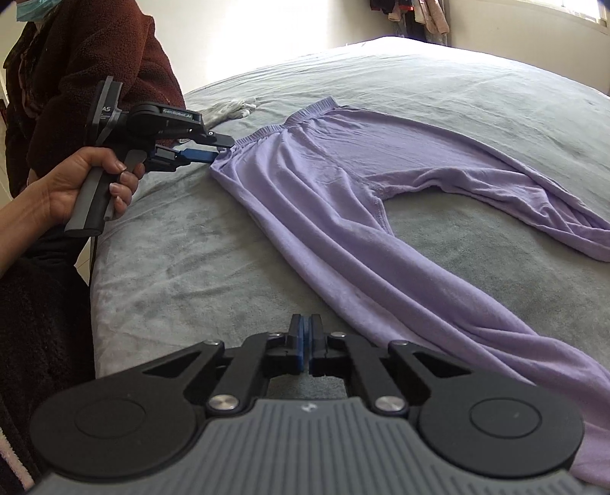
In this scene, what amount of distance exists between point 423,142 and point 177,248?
0.297 meters

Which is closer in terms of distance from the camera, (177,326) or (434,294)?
(434,294)

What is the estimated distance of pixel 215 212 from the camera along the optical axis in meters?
0.276

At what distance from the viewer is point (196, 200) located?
0.991ft

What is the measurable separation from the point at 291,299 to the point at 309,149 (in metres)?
0.219

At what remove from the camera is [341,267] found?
0.629 feet

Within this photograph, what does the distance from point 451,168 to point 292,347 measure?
8.22 inches

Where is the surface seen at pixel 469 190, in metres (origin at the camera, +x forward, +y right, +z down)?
(0.214, 0.142, -0.054)

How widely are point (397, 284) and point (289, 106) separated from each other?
463 mm

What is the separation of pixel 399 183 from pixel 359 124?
0.176 meters

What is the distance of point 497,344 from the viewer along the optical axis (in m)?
0.127

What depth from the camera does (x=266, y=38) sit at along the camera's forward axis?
156.6 cm

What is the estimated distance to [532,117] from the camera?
13.32 inches

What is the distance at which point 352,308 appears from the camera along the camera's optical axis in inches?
6.50

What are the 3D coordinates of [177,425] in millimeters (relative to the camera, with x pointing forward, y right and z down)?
(46, -27, 36)

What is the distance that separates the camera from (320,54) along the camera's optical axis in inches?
45.48

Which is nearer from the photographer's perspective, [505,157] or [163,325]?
[163,325]

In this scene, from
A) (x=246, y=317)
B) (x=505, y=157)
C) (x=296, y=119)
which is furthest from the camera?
(x=296, y=119)

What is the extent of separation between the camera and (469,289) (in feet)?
0.491

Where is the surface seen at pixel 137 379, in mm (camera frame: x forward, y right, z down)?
(58, -43, 32)

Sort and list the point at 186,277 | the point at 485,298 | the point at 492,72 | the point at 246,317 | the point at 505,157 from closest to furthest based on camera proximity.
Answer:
the point at 485,298
the point at 246,317
the point at 186,277
the point at 505,157
the point at 492,72

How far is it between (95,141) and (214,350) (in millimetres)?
291
